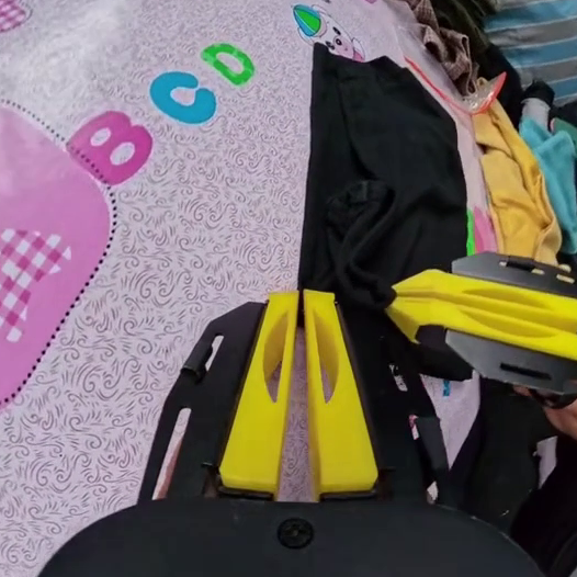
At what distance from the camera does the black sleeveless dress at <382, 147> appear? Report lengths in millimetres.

about 323 millimetres

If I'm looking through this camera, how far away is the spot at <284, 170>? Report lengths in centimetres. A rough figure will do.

about 26 centimetres

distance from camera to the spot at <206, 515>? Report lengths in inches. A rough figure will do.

about 2 inches

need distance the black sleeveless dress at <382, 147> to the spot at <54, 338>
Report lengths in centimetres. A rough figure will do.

about 35 centimetres

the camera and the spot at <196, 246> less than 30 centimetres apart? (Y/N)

Y

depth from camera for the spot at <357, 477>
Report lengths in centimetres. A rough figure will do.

about 6 centimetres

